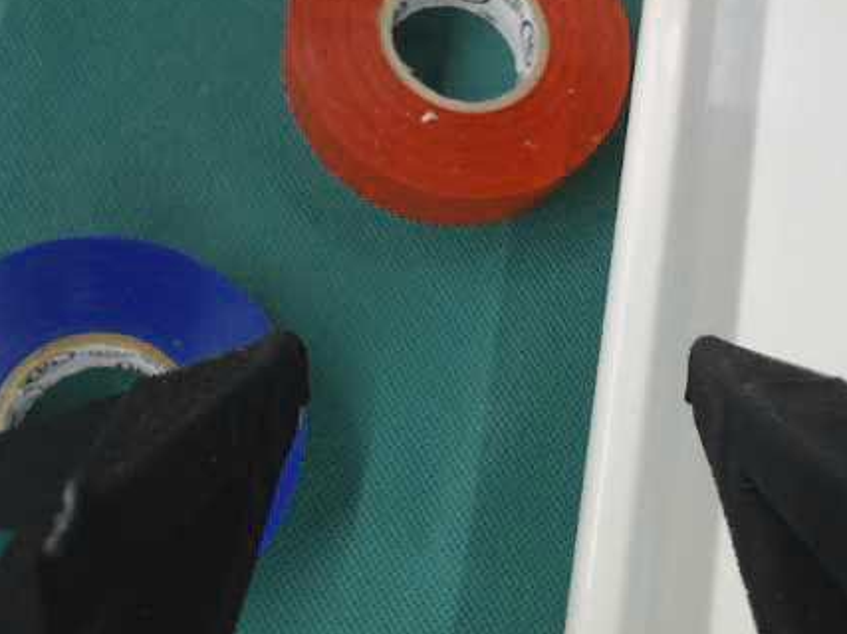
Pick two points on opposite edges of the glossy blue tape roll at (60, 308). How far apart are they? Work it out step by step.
Real span ≈ 2.5 cm
Edges: (33, 246), (77, 371)
Apparent span = sqrt((77 - 33)^2 + (371 - 246)^2) = 133 px
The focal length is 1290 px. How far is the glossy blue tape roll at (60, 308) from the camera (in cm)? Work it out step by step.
Depth = focal length * real span / apparent span = 1290 * 2.5 / 133 = 24.2 cm
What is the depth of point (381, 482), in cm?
26.4
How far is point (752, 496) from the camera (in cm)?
13.3
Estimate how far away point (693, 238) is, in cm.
29.4
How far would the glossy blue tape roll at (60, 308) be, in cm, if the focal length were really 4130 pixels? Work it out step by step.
Depth = focal length * real span / apparent span = 4130 * 2.5 / 133 = 77.6 cm
